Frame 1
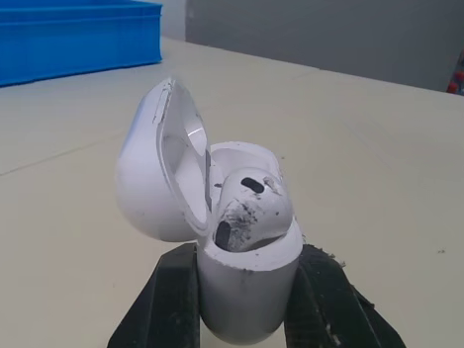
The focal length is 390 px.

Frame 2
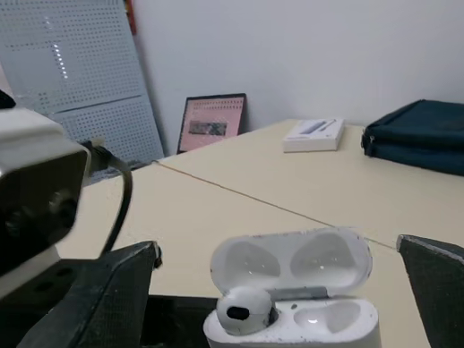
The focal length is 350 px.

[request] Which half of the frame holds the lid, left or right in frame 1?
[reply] Left.
